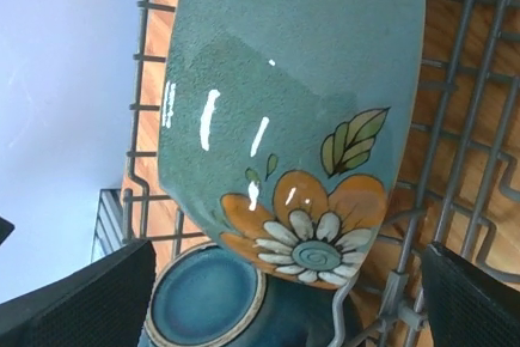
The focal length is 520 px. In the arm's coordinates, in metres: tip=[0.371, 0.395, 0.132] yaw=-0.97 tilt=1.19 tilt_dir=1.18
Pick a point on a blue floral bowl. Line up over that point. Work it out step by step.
Blue floral bowl: pixel (236, 336)
Where the gripper would land: (363, 245)
Offset right in the image: about -0.068 m
Offset up in the image: about -0.043 m
Image right, in the arm's axes = (cos(yaw), sin(yaw)) = (cos(-0.97), sin(-0.97)) = (0.565, -0.825)
Image up, in the arm's axes = (-sin(yaw), cos(yaw)) = (0.825, 0.565)
Move = offset right * image right + offset up * image up = -0.068 * (0.565, -0.825) + (-0.043) * (0.825, 0.565) = (-0.074, 0.032) m
Target = tip + move = (0.371, 0.395) + (-0.074, 0.032) = (0.297, 0.427) m
Length of the move = sqrt((-0.074)^2 + 0.032^2) = 0.081 m
Lined up before the move (within 0.02 m)? 0.081 >= 0.02, so no
